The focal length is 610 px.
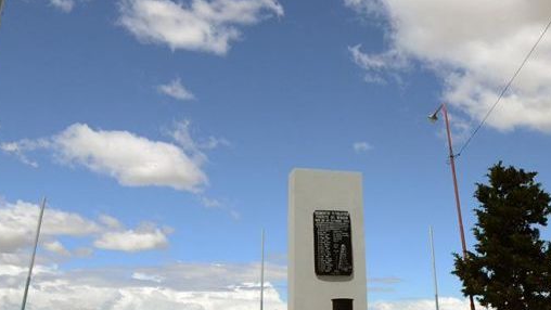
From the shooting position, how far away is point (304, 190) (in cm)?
1419

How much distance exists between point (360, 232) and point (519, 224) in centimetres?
1688

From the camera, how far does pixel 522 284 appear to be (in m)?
27.4

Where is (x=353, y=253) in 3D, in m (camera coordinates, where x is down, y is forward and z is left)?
(2.20, 14.25, -1.82)

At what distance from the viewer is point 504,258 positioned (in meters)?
27.7

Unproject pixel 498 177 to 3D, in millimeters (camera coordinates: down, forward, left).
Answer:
(1019, 29415, -10892)

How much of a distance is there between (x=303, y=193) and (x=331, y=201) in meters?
0.71

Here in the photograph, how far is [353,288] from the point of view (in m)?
14.1

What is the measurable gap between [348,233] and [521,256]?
1629 centimetres

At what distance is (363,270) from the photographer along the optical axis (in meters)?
14.3

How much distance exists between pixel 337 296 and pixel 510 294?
16208 millimetres

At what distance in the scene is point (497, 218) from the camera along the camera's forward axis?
28.4m

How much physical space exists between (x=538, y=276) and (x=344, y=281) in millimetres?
16359

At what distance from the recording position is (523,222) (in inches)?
1120

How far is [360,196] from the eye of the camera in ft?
48.0

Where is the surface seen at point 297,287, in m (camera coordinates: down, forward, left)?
(2.85, 13.78, -0.54)

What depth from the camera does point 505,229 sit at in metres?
28.5
